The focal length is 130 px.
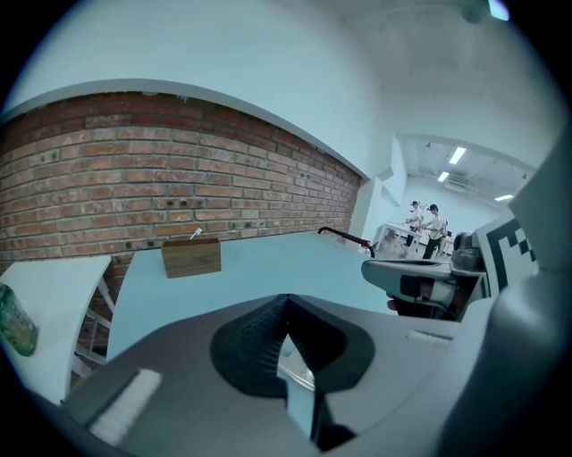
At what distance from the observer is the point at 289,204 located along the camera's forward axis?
0.91 m

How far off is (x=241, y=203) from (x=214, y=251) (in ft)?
1.11

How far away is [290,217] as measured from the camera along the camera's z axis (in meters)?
0.95

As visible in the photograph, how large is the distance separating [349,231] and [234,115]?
176.3cm

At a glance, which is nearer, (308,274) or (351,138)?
(308,274)

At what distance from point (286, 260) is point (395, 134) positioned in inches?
78.88

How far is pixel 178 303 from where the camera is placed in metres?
0.28

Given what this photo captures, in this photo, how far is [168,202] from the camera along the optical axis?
46.0 centimetres

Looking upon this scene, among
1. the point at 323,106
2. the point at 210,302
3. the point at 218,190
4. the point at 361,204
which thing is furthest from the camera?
the point at 361,204

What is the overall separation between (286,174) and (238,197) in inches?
13.54

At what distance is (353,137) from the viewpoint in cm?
94.5

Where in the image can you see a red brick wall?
(135,178)

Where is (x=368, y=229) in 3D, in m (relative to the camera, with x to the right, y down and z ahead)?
(1.176, 0.032, 1.717)

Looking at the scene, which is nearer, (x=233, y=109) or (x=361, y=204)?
(x=233, y=109)

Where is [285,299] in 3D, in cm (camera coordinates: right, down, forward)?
(0.0, 5.7, 9.9)

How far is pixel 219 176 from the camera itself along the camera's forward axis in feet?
1.88

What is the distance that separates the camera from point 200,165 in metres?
0.50

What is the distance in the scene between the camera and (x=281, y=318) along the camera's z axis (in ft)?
0.31
